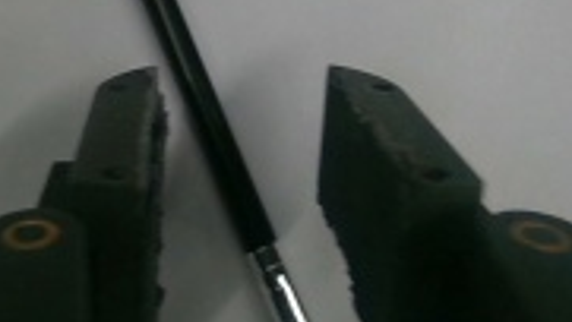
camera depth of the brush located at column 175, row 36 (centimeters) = 12.2
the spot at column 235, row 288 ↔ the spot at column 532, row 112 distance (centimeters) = 6.5
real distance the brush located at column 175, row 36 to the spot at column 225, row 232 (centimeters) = 3.6
